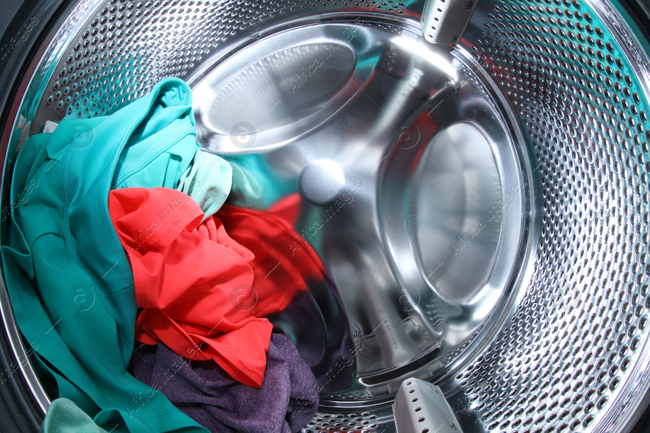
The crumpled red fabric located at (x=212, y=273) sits 44.2 centimetres from the camera.
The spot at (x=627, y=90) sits 41.1 centimetres from the camera.
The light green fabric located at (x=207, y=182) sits 48.5 centimetres from the camera.
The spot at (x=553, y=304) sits 48.4 centimetres from the camera.
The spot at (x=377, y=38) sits 57.0 centimetres from the camera.
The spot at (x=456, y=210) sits 55.4 centimetres from the camera.
